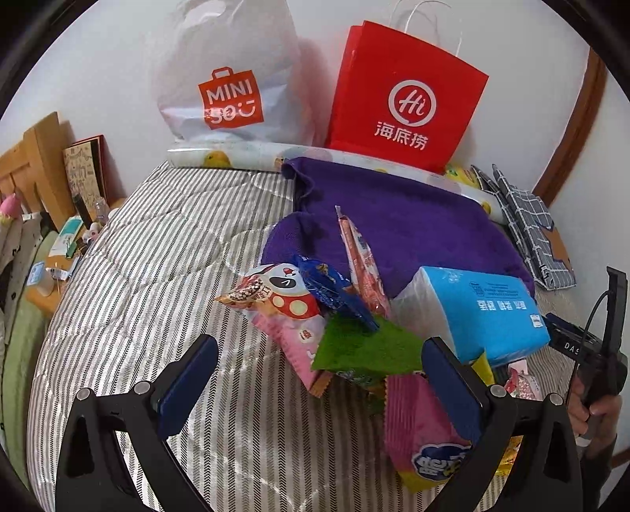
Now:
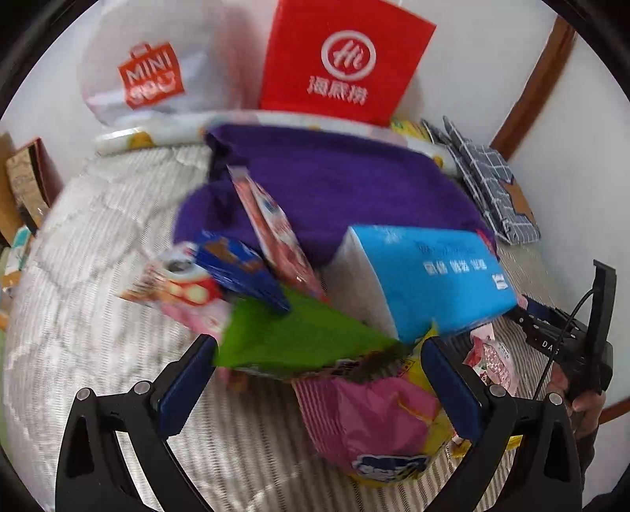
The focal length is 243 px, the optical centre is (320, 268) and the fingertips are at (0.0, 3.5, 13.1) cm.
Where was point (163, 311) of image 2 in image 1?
[253, 319]
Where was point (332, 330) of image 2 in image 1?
[409, 346]
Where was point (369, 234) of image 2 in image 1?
[437, 274]
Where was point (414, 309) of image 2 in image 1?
[469, 337]
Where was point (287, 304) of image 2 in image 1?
[377, 324]
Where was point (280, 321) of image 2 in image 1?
[369, 337]
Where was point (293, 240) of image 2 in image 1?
[376, 273]
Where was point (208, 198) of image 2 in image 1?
[296, 226]
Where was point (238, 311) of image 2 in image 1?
[330, 326]
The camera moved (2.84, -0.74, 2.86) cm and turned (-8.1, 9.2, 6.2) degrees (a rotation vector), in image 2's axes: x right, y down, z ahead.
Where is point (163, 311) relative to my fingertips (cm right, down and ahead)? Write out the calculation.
Match in image 1: (253, 319)
Lens distortion: too large to triangulate
Depth ≈ 11.5 cm
Right of the camera ≈ -8.9 cm
Down from the camera ≈ 2.4 cm
Offset = (right, down, depth) - fingertips = (-8.9, 2.4, 11.5) - (0.0, 3.5, 13.1) = (-8.9, -1.1, -1.6) cm
Between the fingers? no
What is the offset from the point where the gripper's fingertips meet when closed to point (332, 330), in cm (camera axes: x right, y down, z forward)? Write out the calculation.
Match in image 1: (409, 346)
Lens distortion: too large to triangulate
Depth ≈ 11.3 cm
Right of the camera = (x - centre x) · depth / focal length = (332 - 320) · 11.3 / 243 = 0.6 cm
Down from the camera = (y - centre y) · depth / focal length = (330 - 268) · 11.3 / 243 = 2.9 cm
Offset = (right, down, depth) - fingertips = (0.6, 2.9, 11.3) - (0.0, 3.5, 13.1) = (0.6, -0.6, -1.8) cm
Between the fingers? yes
